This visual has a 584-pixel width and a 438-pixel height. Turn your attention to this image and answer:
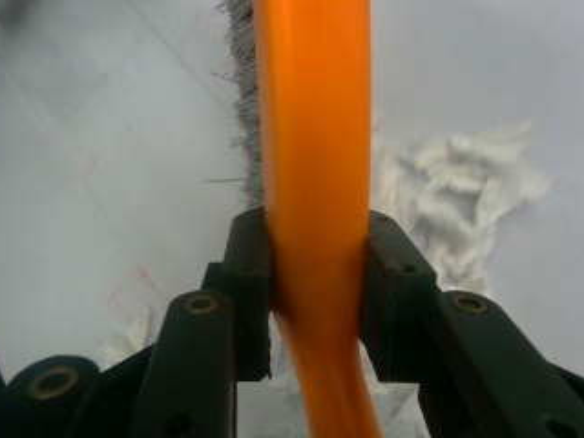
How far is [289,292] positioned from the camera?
3.59 inches

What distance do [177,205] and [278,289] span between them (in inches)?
5.43

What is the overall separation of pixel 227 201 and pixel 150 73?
0.321ft

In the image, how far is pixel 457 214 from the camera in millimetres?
181

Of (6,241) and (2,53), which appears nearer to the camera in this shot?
(6,241)

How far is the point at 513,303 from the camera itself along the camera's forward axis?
0.556ft

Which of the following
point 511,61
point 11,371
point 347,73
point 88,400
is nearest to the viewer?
point 88,400

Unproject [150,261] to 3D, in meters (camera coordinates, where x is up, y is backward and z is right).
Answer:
(-0.023, -0.213, -0.077)

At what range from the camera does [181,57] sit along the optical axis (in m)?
0.233

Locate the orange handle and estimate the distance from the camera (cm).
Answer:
(312, 145), 8.2 cm

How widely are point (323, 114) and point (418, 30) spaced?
0.152 metres

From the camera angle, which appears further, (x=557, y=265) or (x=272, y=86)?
(x=557, y=265)

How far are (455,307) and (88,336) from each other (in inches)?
8.08

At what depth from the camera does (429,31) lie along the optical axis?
0.655 ft

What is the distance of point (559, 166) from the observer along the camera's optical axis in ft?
0.570

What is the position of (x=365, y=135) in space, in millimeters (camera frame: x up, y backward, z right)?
(18, -86, 16)

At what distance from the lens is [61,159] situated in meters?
0.239

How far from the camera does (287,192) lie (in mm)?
86
